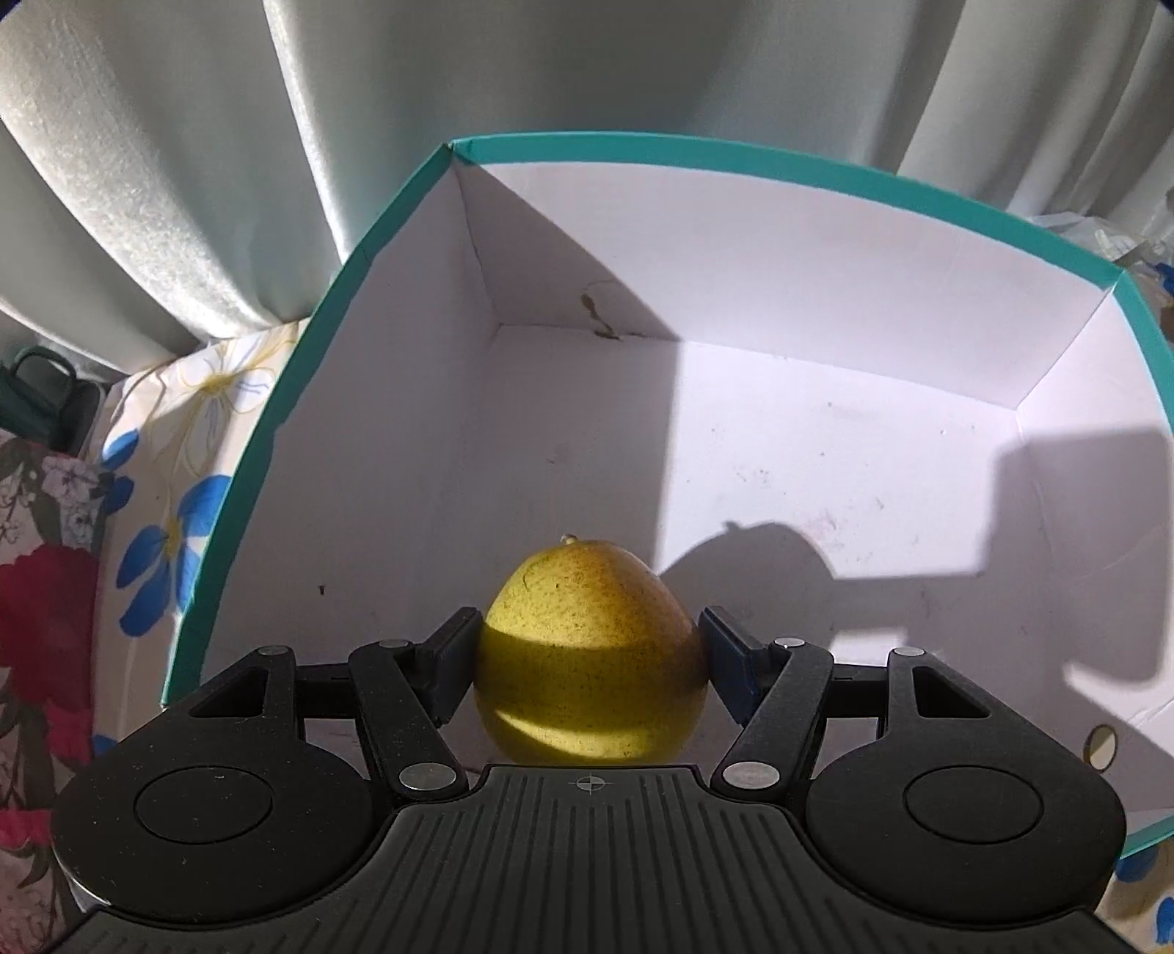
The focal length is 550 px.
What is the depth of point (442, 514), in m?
0.222
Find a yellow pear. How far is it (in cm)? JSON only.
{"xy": [588, 654], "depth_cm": 11.1}
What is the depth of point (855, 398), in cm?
23.0
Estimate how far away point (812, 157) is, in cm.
15.0
